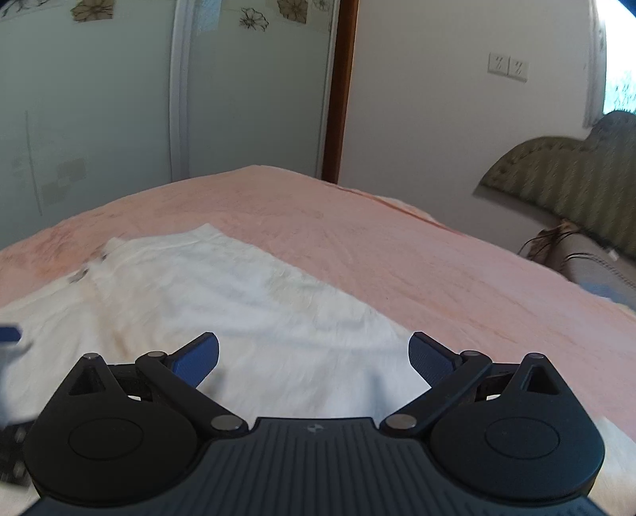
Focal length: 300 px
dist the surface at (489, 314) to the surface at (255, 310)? Approximately 24.3 cm.
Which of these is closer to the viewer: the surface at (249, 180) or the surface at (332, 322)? The surface at (332, 322).
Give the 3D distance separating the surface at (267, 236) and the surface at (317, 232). Approximately 7.0 cm.
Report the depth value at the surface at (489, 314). Approximately 28.7 cm.
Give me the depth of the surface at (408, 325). Approximately 26.7 cm.
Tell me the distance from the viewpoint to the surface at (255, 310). Approximately 25.5 cm.
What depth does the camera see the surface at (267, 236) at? Approximately 38.1 cm.
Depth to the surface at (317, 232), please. Approximately 40.6 cm.
